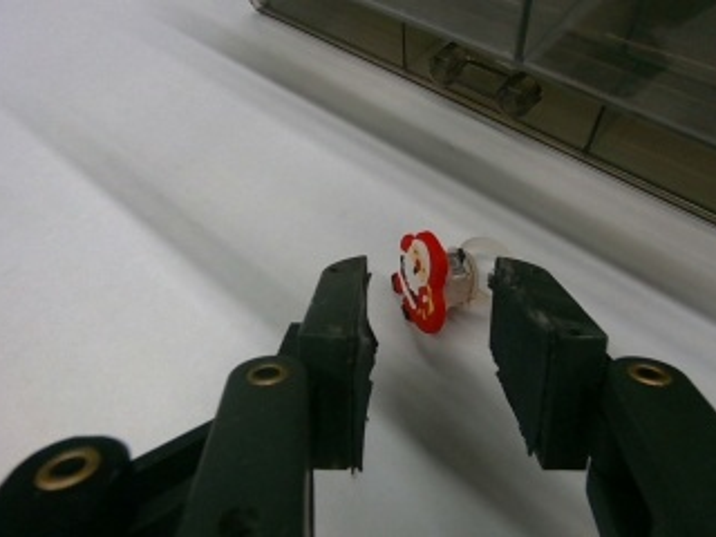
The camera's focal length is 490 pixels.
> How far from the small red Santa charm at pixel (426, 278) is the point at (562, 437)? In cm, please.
Approximately 4.7 centimeters.
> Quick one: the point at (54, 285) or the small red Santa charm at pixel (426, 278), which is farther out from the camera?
The point at (54, 285).
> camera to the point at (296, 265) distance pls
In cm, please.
Approximately 14.0 centimeters.
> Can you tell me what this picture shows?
A dark two-jawed gripper is open around a small red and white Santa trinket on a white surface, with a transparent plastic container behind it.
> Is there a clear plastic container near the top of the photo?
Yes, at the top right.
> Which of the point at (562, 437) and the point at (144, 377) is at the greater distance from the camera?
The point at (144, 377).
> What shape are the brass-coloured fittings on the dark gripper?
They are round rings with a hole in the middle.
